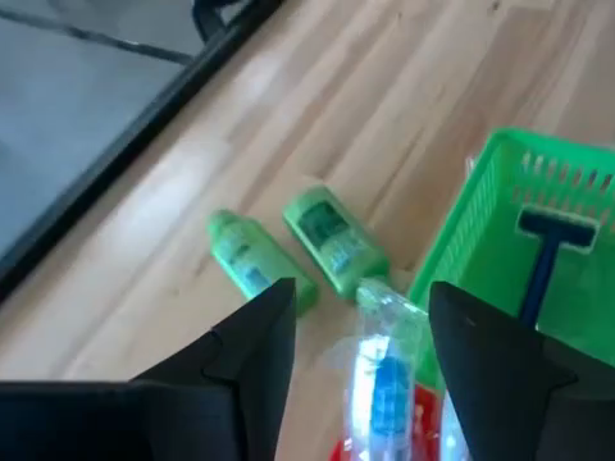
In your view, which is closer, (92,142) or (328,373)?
(328,373)

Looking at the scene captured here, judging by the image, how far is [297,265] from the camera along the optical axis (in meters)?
0.27

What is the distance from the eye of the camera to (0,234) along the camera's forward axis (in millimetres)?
1735

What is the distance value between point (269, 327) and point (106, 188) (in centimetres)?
35.2

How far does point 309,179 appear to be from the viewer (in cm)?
32.8

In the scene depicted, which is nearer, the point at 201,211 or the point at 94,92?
the point at 201,211

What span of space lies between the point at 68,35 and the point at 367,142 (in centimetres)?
300.8

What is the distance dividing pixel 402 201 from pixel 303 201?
0.07 meters

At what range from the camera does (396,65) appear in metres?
0.38

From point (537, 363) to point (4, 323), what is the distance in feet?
1.25

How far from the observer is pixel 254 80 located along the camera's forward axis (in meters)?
0.42

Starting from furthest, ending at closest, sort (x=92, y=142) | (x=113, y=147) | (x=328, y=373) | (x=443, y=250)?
(x=92, y=142) > (x=113, y=147) > (x=328, y=373) > (x=443, y=250)

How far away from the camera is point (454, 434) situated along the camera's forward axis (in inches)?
5.89

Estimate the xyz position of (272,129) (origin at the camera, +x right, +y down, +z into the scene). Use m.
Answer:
(-0.031, -0.089, 0.369)

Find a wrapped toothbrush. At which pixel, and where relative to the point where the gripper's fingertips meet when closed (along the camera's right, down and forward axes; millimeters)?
[386, 372], offset (13, 29, 34)

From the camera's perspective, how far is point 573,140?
0.936 feet

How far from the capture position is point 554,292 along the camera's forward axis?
0.23 metres

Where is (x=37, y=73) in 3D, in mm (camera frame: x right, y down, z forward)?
(-1551, -904, 2444)
